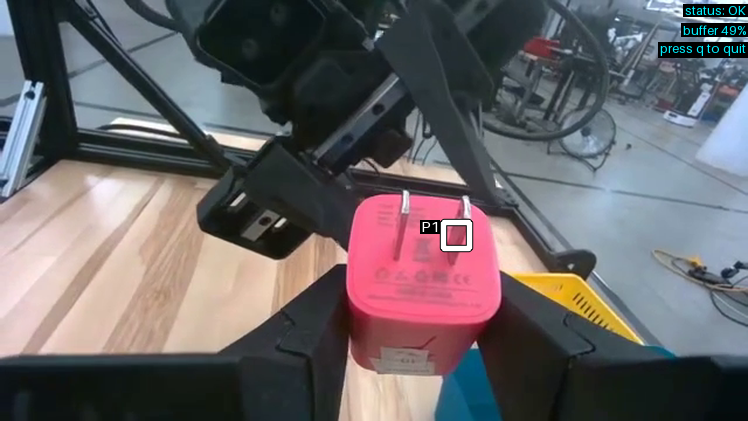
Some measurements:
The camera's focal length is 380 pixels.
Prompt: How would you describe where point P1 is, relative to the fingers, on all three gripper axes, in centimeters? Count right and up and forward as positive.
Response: (1, 2, -2)

